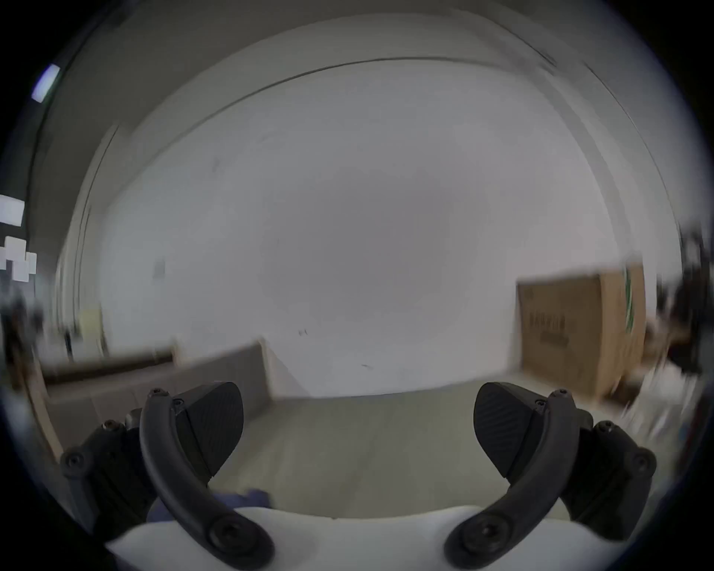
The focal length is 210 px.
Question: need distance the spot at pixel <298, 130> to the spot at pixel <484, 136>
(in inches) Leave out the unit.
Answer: 52.8

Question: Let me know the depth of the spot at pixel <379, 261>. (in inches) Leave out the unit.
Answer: 44.4

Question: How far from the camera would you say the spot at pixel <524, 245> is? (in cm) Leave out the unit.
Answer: 104.7

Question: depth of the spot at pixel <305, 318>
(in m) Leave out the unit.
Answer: 1.151

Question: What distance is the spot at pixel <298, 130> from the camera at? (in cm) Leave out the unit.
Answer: 121.4

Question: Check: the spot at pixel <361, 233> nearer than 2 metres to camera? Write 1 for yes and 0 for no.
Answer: 1

